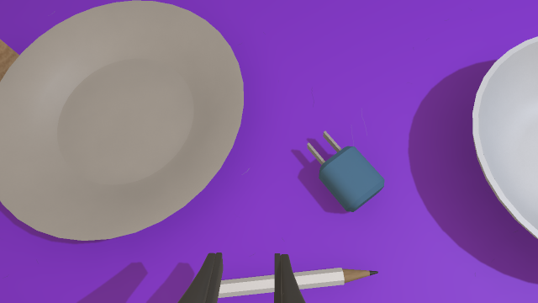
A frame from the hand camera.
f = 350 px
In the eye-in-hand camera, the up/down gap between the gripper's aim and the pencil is 5.2 centimetres down.
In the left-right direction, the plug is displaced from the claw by 5.1 centimetres to the right.
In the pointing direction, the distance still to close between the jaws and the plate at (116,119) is 12.4 centimetres.
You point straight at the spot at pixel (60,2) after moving 16.9 centimetres to the left and 7.6 centimetres up.
